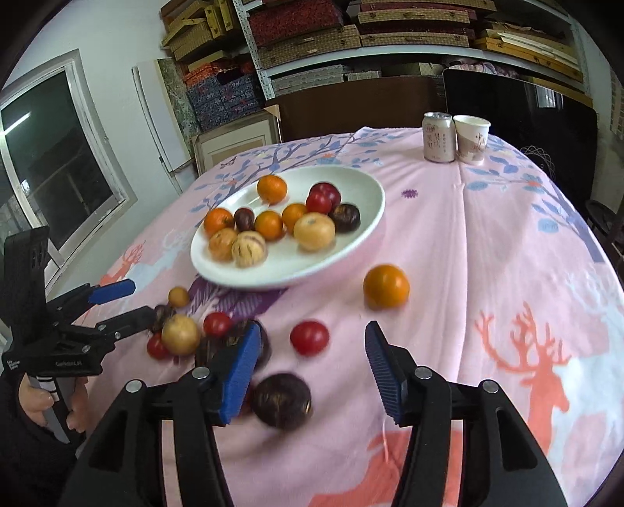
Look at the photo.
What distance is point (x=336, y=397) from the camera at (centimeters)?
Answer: 15.2 cm
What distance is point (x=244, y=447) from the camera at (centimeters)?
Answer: 13.3 cm
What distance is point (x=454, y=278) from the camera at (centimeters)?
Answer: 19.4 cm
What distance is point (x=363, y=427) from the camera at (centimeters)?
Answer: 12.9 cm
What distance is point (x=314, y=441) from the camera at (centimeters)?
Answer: 12.9 cm
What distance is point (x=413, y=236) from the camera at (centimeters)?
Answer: 25.1 cm
